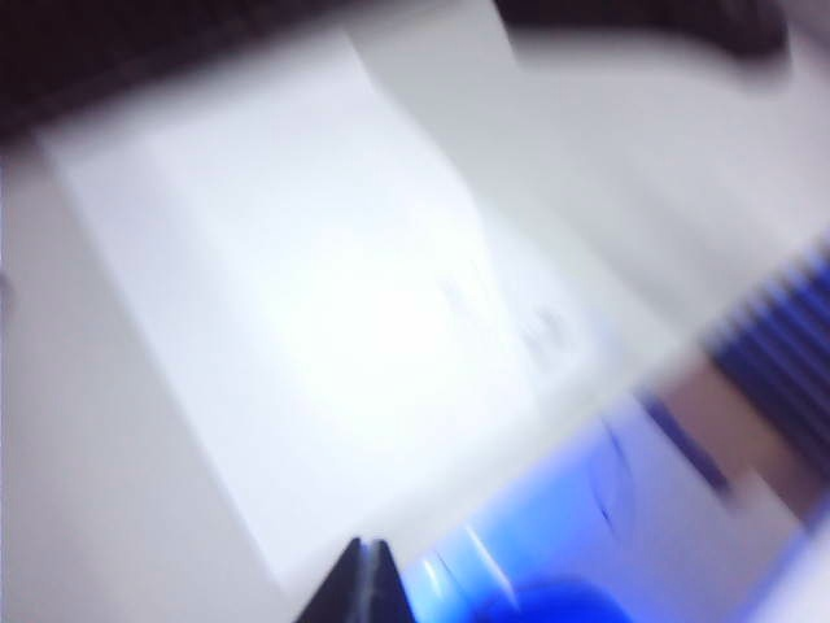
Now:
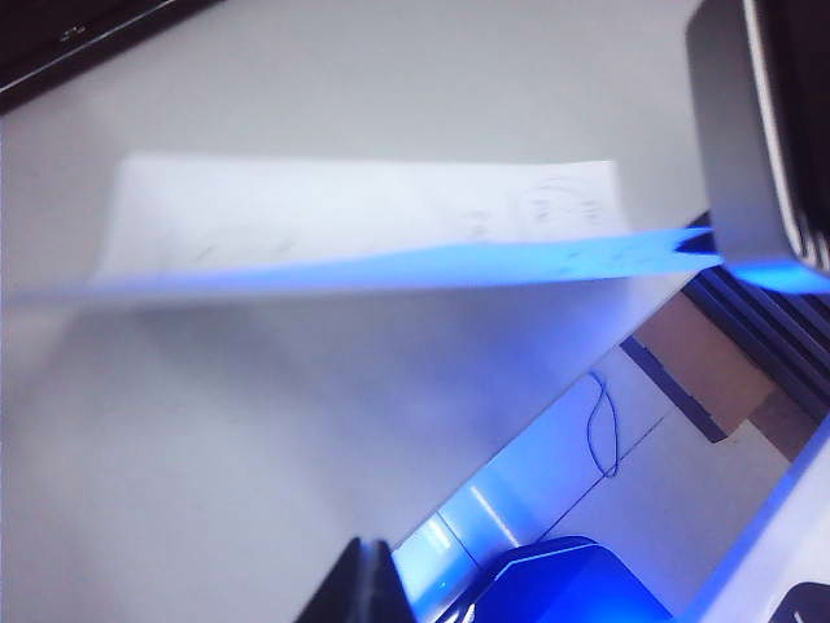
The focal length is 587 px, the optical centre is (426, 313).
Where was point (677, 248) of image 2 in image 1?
moved
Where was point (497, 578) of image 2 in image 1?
out of view
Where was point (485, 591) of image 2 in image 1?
out of view
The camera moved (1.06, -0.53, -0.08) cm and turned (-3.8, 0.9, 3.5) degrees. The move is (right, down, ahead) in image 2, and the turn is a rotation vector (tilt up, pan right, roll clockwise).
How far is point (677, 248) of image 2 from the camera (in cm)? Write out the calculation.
In image 1: it moved, so can't triangulate
Depth ~ 22.2 cm
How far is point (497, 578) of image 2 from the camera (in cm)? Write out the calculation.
In image 1: out of view, so can't triangulate
Depth ~ 88.3 cm
